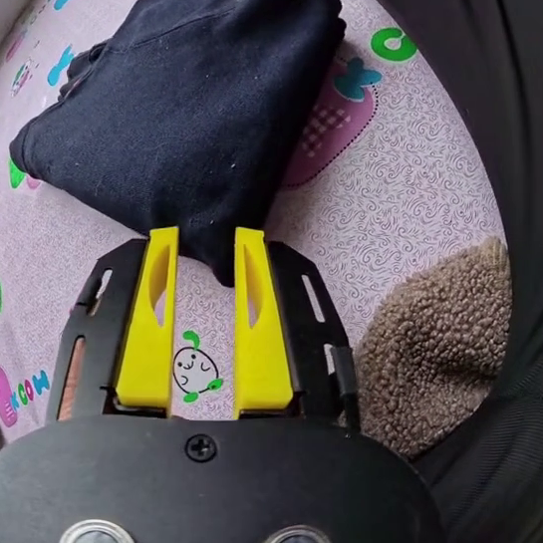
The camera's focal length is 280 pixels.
- Check: pixel (364, 97) nearer than 10 cm to camera? (Y/N)
- N
- Next, the distance between pixel (173, 114) and pixel (233, 163). Measure in cm.
- about 7.2 cm
- Estimate the camera's range to pixel (233, 163). Measure in cm.
- about 17.1 cm
- Could you estimate how far pixel (173, 114) is from the camera (cm)?
- about 18.4 cm
- What is the depth value of pixel (365, 204) (cm)?
- about 19.9 cm
- camera to pixel (287, 90) distance pls
Measure in cm.
- about 17.0 cm
- Need depth of pixel (10, 368) from the camera. Measure in cm.
- about 34.3 cm
